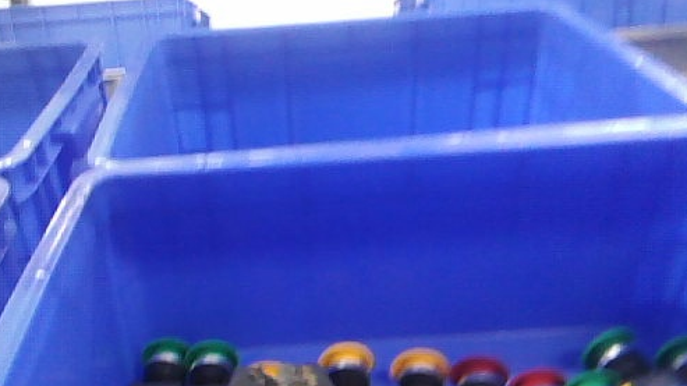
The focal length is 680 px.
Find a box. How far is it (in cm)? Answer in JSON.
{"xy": [470, 81], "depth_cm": 71.1}
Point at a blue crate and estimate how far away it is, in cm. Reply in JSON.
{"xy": [11, 112], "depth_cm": 71.0}
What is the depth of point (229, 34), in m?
0.68
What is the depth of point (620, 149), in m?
0.43
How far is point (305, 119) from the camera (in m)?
0.73
